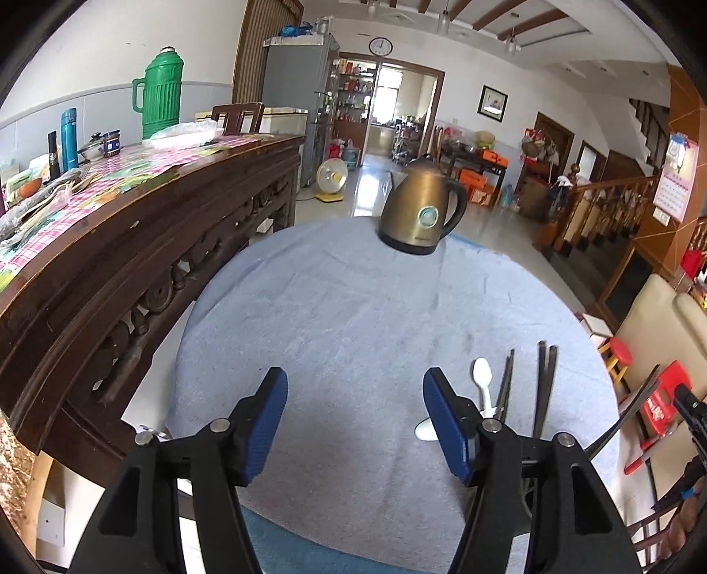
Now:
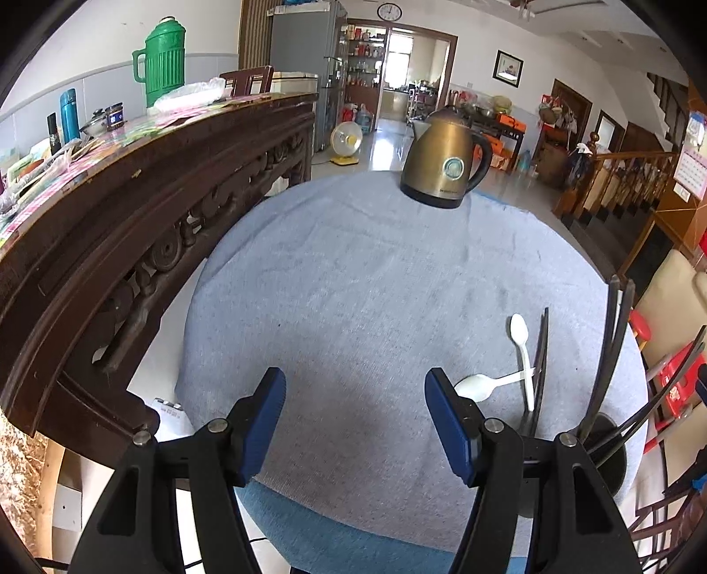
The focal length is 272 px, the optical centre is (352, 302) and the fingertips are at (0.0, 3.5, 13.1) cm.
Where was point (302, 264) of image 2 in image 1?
[282, 312]
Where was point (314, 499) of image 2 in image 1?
[290, 520]
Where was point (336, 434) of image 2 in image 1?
[309, 466]
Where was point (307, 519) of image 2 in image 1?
[283, 538]
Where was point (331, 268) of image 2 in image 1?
[308, 317]
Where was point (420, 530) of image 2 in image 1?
[384, 549]
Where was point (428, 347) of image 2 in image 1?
[394, 391]
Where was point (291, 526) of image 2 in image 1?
[270, 543]
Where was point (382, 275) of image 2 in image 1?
[354, 324]
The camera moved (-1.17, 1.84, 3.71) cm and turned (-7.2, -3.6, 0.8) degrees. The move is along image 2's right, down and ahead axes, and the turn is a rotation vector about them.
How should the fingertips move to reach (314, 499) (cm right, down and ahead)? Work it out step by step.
In image 1: (290, 520)
Lens distortion: too large to triangulate
Depth by eye ≈ 17.7 cm
Right of the camera ≈ -3.0 cm
Down from the camera ≈ 16.0 cm
Offset = (right, down, depth) - fingertips = (-3.0, 16.0, 17.7) - (0.0, 3.5, 13.1) = (-3.0, 12.5, 4.6) cm
Is that point where the fingertips would close? no
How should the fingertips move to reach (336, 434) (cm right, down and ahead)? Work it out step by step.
In image 1: (309, 466)
Lens distortion: too large to triangulate
Depth by eye ≈ 22.0 cm
Right of the camera ≈ -1.4 cm
Down from the camera ≈ 11.7 cm
Offset = (right, down, depth) - fingertips = (-1.4, 11.7, 22.0) - (0.0, 3.5, 13.1) = (-1.4, 8.2, 8.9) cm
Is that point where the fingertips would close? no
